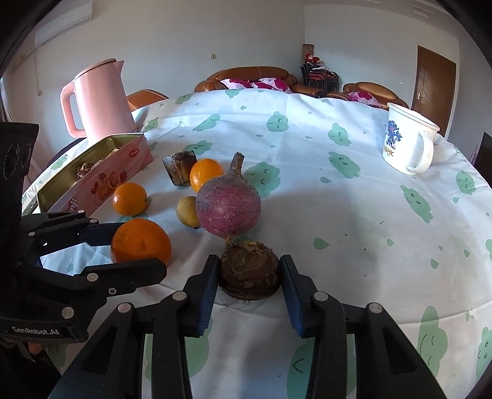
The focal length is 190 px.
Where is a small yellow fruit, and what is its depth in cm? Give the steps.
Pixel: (185, 209)
Endpoints: (184, 197), (189, 227)
Size in the image = √((189 - 184)² + (227 - 197)²) = 30 px
Real size ≈ 2.6 cm
Depth = focal length · real size / size in the image = 190 · 2.6 / 30 = 16.5 cm
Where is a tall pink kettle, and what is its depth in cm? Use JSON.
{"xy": [108, 122], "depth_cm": 31.1}
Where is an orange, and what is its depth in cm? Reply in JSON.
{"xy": [139, 238], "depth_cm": 10.6}
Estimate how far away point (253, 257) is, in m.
0.106
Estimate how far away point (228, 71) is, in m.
2.243
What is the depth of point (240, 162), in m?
0.137
